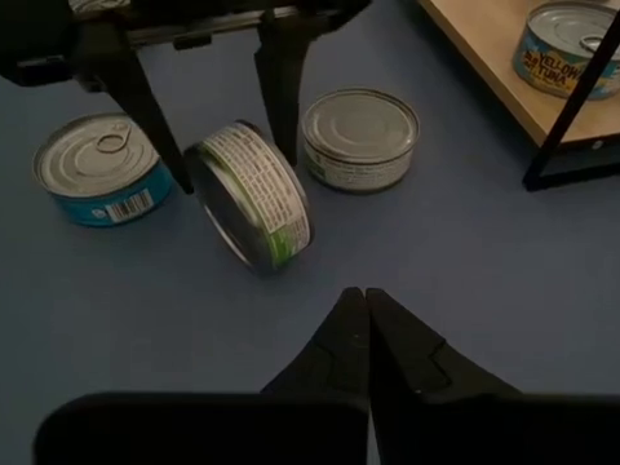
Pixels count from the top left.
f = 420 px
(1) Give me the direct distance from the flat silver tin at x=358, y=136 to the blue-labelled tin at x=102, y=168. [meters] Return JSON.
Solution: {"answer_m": 0.176}
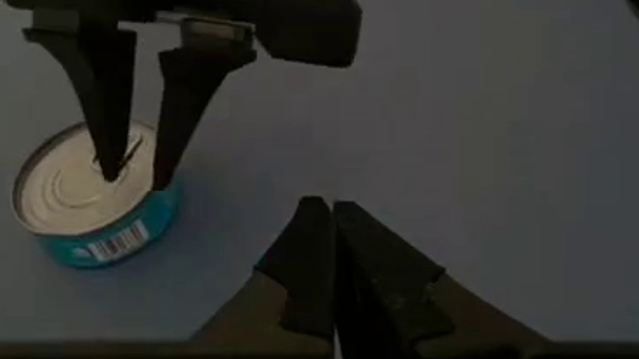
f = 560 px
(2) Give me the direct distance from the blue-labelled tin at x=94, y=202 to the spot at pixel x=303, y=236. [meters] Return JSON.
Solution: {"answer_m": 0.232}
